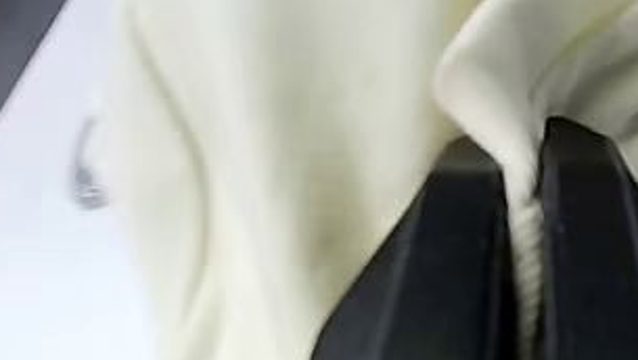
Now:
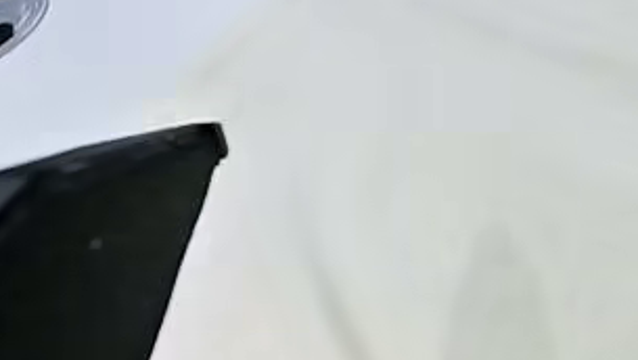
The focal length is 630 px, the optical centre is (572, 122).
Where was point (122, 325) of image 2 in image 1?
on the gripper
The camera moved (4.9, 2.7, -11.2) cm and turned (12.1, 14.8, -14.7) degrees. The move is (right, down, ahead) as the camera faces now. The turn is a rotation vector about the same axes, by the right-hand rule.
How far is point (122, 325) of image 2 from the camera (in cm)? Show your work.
Same point in image 1: it moves with the camera, so can't triangulate
Depth ≈ 7.5 cm
